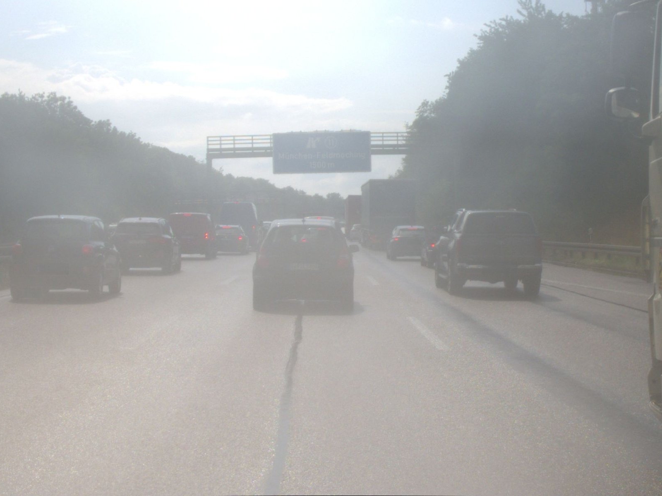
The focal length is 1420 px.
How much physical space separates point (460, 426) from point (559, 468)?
1826mm

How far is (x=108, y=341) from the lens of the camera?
1767 centimetres

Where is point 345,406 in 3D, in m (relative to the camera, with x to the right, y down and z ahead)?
(0.12, 1.28, 11.53)

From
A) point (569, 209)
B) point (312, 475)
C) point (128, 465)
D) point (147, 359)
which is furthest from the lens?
point (569, 209)

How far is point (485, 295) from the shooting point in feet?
94.9

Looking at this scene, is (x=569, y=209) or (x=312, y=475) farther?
(x=569, y=209)

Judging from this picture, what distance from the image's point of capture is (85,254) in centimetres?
2677

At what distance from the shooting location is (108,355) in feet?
52.2

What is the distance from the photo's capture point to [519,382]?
1314cm

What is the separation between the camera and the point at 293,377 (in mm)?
14004

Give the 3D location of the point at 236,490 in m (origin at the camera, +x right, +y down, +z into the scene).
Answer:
(-0.54, 1.37, 8.03)

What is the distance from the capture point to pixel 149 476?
8540 millimetres

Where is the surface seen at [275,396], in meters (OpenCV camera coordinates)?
(-0.49, 1.31, 12.59)

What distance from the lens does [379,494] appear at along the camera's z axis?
26.0 feet

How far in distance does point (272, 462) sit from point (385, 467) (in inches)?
29.1

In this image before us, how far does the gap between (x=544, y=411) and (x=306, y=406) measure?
76.4 inches

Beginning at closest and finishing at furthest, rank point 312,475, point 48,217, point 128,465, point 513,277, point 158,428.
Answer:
point 312,475, point 128,465, point 158,428, point 48,217, point 513,277

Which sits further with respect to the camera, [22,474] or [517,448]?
[517,448]

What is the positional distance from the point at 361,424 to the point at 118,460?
2.21 metres

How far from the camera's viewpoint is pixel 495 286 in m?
28.6

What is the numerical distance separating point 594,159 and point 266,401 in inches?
2434

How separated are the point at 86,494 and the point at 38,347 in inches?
365

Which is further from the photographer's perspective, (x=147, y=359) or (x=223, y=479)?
(x=147, y=359)
